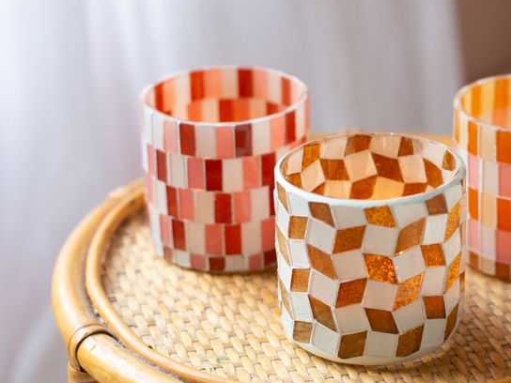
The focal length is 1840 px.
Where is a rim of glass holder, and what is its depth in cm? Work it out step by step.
Position in the image: (371, 201)
Endpoints: (275, 176), (464, 170)
Span in pixels = √((464 - 275)² + (176 - 170)²) = 189 px
True span ≈ 9.8 cm
Distance = focal length · true span / span in pixels = 1840 · 9.8 / 189 = 95.4 cm
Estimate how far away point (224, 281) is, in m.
1.069
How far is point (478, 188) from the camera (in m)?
1.056
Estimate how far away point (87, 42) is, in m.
1.419
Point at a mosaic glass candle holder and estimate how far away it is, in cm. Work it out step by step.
Position in the image: (371, 246)
Endpoints: (368, 364), (371, 134)
Span in pixels = √((371 - 368)² + (364 - 134)²) = 230 px
True span ≈ 12.1 cm
Distance = focal length · true span / span in pixels = 1840 · 12.1 / 230 = 96.8 cm
